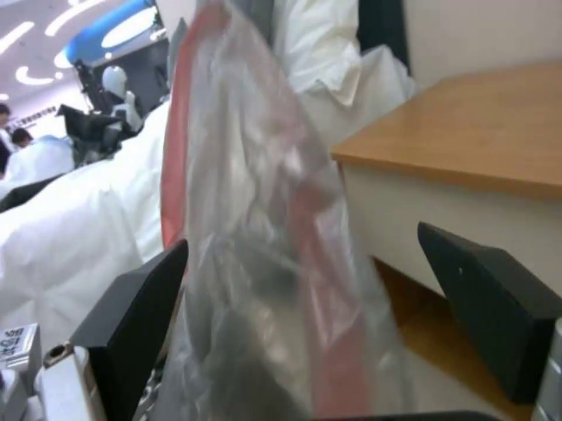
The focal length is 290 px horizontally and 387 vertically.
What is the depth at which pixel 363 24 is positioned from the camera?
2.299 feet

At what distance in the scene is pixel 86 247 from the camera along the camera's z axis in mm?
435

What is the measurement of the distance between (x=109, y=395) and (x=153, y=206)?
37.2cm

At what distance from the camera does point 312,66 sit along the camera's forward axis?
647 millimetres

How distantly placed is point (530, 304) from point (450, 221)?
0.316 m

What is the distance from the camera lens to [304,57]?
65.7cm

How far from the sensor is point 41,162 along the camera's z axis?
37.38 inches

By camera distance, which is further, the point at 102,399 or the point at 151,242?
the point at 151,242

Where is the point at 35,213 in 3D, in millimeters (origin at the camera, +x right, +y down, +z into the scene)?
(-388, 0, 445)

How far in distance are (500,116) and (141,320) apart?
1.483 ft

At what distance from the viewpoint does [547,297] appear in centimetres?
7.4

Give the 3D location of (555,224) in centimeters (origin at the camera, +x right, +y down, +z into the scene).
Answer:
(24.5, 0.7, 25.2)

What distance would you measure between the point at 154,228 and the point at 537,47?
67.2cm

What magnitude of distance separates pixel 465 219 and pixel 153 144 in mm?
448

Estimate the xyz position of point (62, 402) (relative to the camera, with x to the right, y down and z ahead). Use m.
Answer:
(-0.048, 0.031, 0.062)

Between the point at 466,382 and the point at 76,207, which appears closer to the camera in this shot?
the point at 76,207

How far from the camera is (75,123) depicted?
103.5 cm

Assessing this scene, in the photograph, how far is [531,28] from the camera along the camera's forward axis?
487mm

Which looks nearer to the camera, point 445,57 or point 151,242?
point 151,242

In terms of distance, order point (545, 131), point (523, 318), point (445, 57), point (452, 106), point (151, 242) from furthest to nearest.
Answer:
point (445, 57), point (452, 106), point (151, 242), point (545, 131), point (523, 318)

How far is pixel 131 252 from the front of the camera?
0.446 m

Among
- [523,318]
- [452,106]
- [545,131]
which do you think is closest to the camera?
[523,318]
